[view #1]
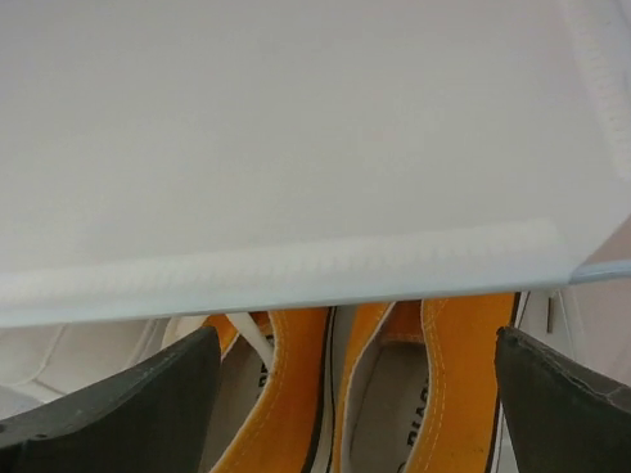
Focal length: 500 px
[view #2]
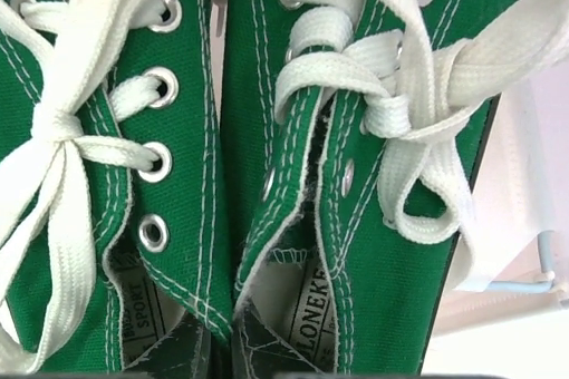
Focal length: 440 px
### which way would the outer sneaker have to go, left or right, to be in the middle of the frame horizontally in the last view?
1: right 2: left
1

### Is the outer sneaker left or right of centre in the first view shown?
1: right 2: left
1

